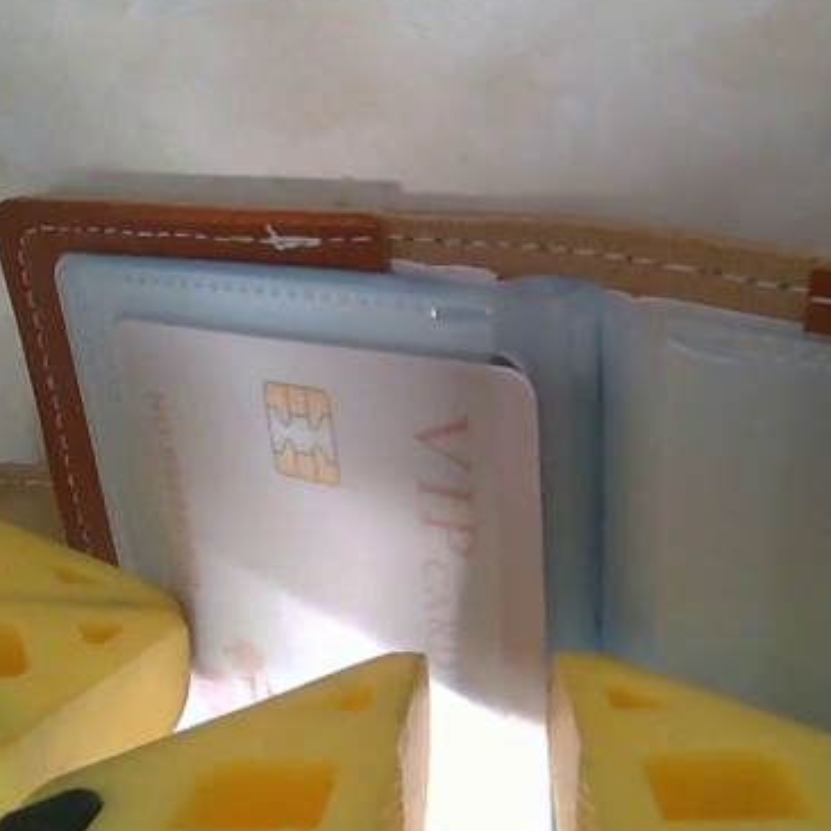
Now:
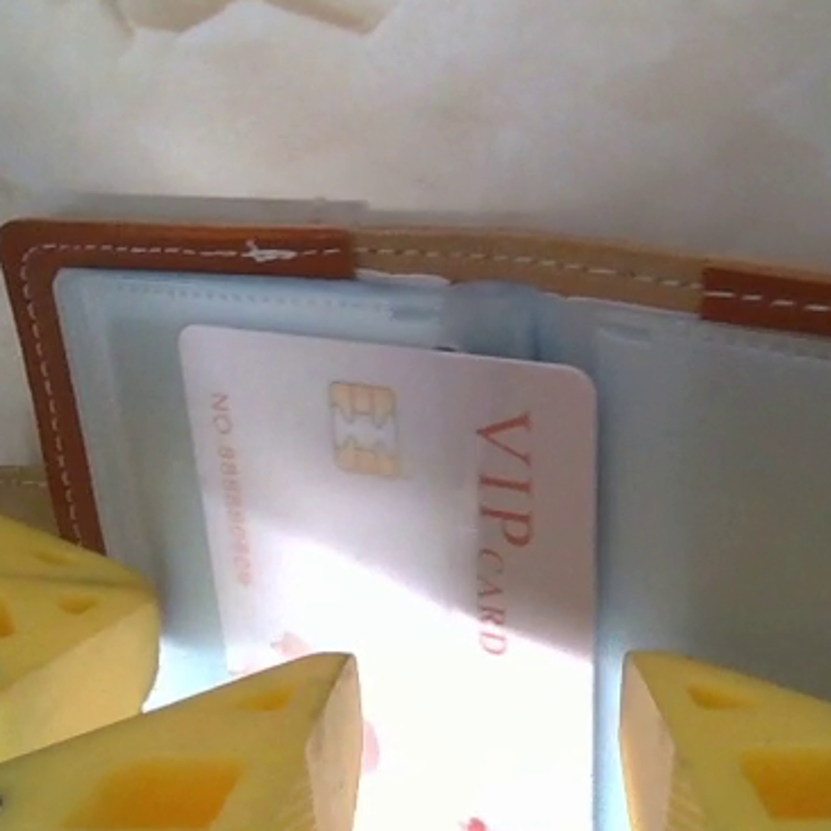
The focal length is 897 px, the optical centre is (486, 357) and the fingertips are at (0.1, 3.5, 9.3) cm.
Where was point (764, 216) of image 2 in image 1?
out of view
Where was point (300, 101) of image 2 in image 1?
[325, 65]
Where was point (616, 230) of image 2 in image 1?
[697, 219]
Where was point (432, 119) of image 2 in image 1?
[479, 86]
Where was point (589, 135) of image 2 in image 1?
[666, 105]
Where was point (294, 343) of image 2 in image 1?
[321, 340]
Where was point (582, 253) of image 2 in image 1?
[656, 246]
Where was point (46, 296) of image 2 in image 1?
[47, 283]
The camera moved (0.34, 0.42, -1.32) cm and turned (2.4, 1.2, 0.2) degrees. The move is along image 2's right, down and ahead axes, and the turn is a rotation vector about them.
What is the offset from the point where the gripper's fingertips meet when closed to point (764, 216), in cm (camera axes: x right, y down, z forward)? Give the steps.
Match in image 1: out of view, so can't triangulate
Estimated depth: about 9.0 cm
Right of the camera = (x - centre x) * depth / focal length = (764 - 486) * 9.0 / 897 = 2.8 cm
Down from the camera = (y - centre y) * depth / focal length = (216 - 357) * 9.0 / 897 = -1.4 cm
From the fingertips = (right, down, depth) - fingertips = (2.8, -1.4, 9.0) - (0.1, 3.5, 9.3) = (2.7, -4.9, -0.3) cm
Between the fingers? no
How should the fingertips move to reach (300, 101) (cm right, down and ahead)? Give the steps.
Match in image 1: (325, 65)
Lens distortion: small
Corrected for the turn = (325, 65) rotated by (-2.4, -1.2, -0.2) degrees = (307, 106)
Disparity in x = 307 - 300 = 7 px, too small to triangulate
Estimated depth: about 10.6 cm
Right of the camera = (x - centre x) * depth / focal length = (300 - 486) * 10.6 / 897 = -2.2 cm
Down from the camera = (y - centre y) * depth / focal length = (101 - 357) * 10.6 / 897 = -3.0 cm
From the fingertips = (right, down, depth) - fingertips = (-2.2, -3.0, 10.6) - (0.1, 3.5, 9.3) = (-2.3, -6.5, 1.3) cm
Between the fingers? no
